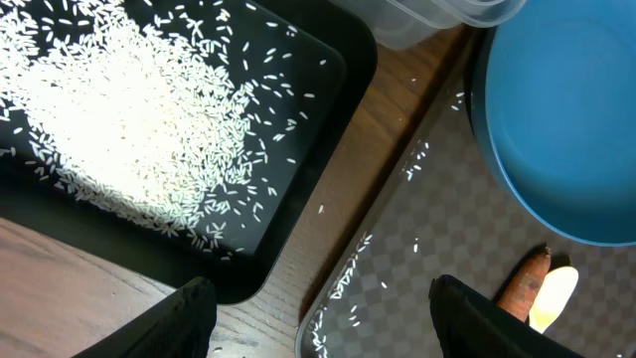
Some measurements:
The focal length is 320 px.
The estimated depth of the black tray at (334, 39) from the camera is 20.8 centimetres.
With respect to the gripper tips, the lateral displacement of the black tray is 0.9 centimetres to the right.
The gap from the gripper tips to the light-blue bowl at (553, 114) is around 24.6 centimetres.
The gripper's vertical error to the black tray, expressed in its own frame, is 6.2 centimetres up.
